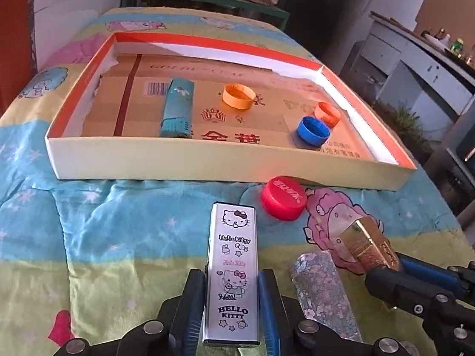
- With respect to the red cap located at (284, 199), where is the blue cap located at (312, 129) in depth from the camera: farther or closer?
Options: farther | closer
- farther
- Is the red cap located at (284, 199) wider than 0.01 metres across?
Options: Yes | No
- Yes
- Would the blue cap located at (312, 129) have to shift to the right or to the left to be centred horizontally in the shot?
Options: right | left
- left
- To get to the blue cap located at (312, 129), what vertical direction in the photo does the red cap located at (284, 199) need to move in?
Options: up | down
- up
